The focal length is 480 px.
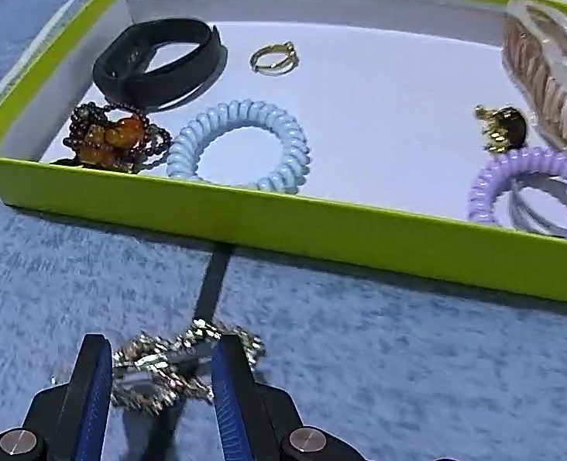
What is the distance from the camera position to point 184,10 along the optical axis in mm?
246

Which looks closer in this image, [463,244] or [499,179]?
[463,244]

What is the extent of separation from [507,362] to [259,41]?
0.611 feet

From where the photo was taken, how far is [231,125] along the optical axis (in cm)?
19.2

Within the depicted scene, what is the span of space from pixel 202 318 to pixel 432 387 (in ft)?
0.242

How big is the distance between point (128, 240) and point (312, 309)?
6.9cm

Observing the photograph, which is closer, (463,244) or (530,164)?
(463,244)

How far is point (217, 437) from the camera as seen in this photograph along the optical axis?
0.405 ft

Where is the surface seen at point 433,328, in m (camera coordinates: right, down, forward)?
(0.047, 0.029, 0.140)

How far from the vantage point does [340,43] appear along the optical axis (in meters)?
0.227

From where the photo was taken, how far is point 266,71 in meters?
0.216

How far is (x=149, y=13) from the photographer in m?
0.250

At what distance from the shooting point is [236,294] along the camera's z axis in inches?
5.89

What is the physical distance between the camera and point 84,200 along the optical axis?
156 mm

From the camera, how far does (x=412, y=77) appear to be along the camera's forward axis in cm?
20.9

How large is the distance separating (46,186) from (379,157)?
0.410ft

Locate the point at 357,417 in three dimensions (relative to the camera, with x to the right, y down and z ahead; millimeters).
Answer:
(23, 51, 126)

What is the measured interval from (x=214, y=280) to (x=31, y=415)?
0.082m

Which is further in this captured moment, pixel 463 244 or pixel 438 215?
pixel 438 215

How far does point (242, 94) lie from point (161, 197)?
8.3cm

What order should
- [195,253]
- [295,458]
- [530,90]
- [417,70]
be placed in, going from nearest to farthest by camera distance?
[295,458] → [195,253] → [530,90] → [417,70]

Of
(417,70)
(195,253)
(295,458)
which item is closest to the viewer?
(295,458)

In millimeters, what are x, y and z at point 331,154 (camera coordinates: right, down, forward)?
(19, -29, 183)
